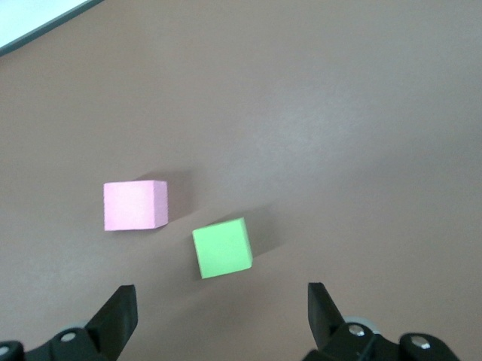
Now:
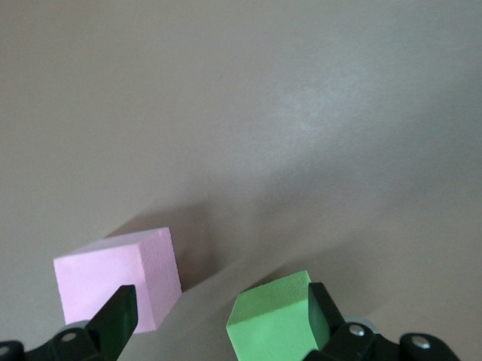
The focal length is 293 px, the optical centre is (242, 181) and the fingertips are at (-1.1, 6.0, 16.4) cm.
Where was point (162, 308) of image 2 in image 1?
[158, 220]
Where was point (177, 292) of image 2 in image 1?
[166, 219]
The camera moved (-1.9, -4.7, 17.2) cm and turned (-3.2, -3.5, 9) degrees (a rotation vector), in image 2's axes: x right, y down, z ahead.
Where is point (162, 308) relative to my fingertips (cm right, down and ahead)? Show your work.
In image 1: (158, 220)
Lens distortion: small
With the camera's turn undone = (158, 220) rotated by (3.2, 3.5, -9) degrees = (183, 214)
Parallax in y = 214 − 308 = -94 px
Pixels from centre = 214 − 181 = 33 px
Depth = (focal length × move down − pixels from centre × move ahead) ÷ parallax = (293 × (-4.7) − 33 × 17.2) ÷ (-94) = (-1377.1 − 567.6) ÷ (-94) = -1944.7 ÷ (-94) = 20.7 cm
Right of the camera = (x − centre x) × depth ÷ focal length = (162 − 242) × 20.7 ÷ 293 = -5.7 cm
Down from the camera = (y − centre y) × depth ÷ focal length = (308 − 181) × 20.7 ÷ 293 = 9.0 cm
Offset = (right, down, depth) − fingertips = (-5.7, 9.0, 20.7) − (-1.1, 6.0, 16.4) = (-4.6, 3.0, 4.3) cm
Is that point where the fingertips would close? no
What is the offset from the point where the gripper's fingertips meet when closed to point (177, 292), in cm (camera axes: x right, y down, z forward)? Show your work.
In image 1: (166, 219)
Lens distortion: small
With the camera's turn undone = (166, 219) rotated by (3.2, 3.5, -9) degrees = (191, 212)
Parallax in y = 212 − 292 = -80 px
Pixels from centre = 212 − 181 = 31 px
Depth = (focal length × move down − pixels from centre × move ahead) ÷ parallax = (293 × (-4.7) − 31 × 17.2) ÷ (-80) = (-1377.1 − 533.2) ÷ (-80) = -1910.3 ÷ (-80) = 23.9 cm
Right of the camera = (x − centre x) × depth ÷ focal length = (177 − 242) × 23.9 ÷ 293 = -5.3 cm
Down from the camera = (y − centre y) × depth ÷ focal length = (292 − 181) × 23.9 ÷ 293 = 9.1 cm
Offset = (right, down, depth) − fingertips = (-5.3, 9.1, 23.9) − (-1.1, 6.0, 16.4) = (-4.2, 3.1, 7.5) cm
Is that point where the fingertips would close? no
